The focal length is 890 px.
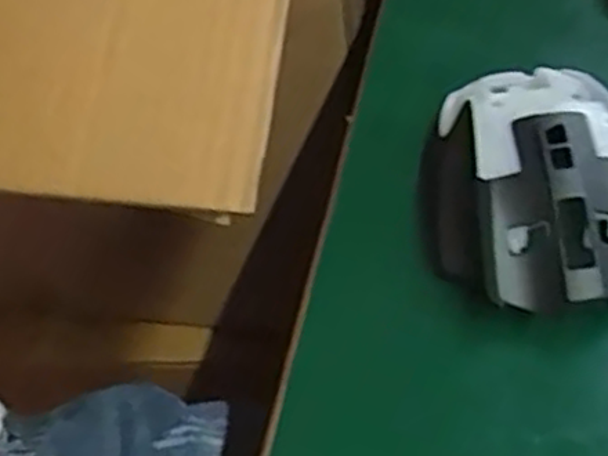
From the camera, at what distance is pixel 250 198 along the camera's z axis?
1.096 ft

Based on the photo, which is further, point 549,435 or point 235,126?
point 235,126

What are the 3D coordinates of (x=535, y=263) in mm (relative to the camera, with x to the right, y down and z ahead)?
(73, 11, 276)

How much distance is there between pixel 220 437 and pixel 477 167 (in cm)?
16.2

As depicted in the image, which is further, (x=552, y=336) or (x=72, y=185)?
(x=72, y=185)

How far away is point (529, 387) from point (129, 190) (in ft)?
0.536

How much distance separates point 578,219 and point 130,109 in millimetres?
177

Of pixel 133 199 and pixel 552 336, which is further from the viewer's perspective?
pixel 133 199

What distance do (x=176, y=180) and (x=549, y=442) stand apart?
0.165m

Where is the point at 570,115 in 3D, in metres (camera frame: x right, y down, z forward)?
(0.088, -0.037, 0.287)

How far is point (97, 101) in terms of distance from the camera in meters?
0.356

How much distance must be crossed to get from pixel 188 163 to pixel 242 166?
0.067ft

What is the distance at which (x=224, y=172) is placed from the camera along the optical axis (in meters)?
0.335

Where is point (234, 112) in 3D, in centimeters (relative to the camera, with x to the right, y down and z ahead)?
(-2.6, -4.4, 34.2)

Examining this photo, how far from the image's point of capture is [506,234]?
0.915 feet

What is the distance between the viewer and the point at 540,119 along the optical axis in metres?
0.287

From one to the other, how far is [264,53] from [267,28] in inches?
0.49

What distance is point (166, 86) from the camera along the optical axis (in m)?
0.355

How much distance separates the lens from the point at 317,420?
28.4 centimetres

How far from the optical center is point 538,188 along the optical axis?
276 mm

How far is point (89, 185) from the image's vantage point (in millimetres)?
342
